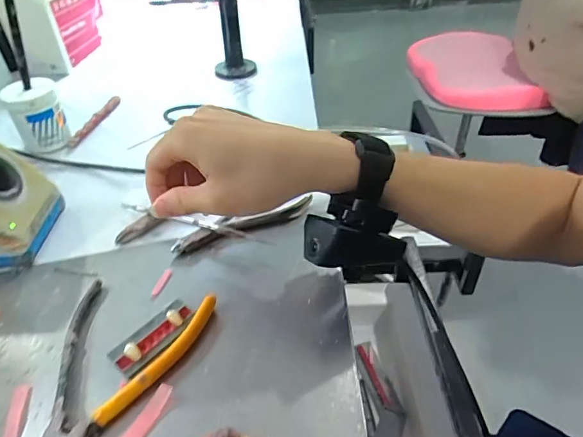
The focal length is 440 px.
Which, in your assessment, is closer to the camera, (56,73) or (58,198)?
(58,198)

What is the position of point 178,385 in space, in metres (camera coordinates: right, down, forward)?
(-0.070, 0.102, 0.273)

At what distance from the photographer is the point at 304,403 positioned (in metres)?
0.270

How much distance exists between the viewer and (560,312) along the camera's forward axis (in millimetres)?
1112

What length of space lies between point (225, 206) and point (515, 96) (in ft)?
3.990

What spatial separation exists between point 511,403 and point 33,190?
1.315 metres

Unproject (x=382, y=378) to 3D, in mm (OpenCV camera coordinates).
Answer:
(92, 163, 458)

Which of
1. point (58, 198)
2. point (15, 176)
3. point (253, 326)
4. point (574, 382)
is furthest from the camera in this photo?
point (574, 382)

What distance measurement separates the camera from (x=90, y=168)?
469 millimetres

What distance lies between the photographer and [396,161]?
0.294 meters

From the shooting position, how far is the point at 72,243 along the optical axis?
1.266 ft

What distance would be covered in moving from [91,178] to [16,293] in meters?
0.156

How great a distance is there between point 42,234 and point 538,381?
1.263 meters

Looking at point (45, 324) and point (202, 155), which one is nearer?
point (202, 155)

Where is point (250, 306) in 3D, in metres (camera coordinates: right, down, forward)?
(-0.031, 0.065, 0.329)

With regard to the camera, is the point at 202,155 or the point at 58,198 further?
the point at 58,198

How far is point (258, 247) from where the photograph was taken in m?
0.357

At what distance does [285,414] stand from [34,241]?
0.251m

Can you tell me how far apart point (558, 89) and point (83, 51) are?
110.7 cm

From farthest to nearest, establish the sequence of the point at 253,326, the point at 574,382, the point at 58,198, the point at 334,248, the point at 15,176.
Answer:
the point at 574,382
the point at 58,198
the point at 15,176
the point at 253,326
the point at 334,248

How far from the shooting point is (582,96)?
1119 mm

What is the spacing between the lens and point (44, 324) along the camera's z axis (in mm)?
318

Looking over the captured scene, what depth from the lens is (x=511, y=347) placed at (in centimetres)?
121.7
